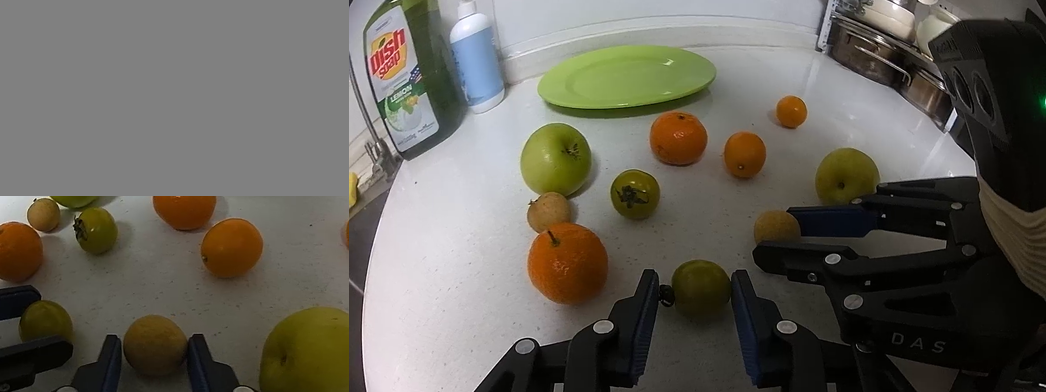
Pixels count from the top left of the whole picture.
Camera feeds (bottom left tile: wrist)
Width-wise, the small brown round fruit at pixel (156, 350) comes in at 2.7 centimetres.
Straight-line distance, the small brown round fruit at pixel (156, 350) to the yellow-green apple at pixel (317, 360): 6.4 centimetres.
Out of the yellow-green apple at pixel (317, 360) and the small brown round fruit at pixel (156, 350), closest to the camera is the yellow-green apple.
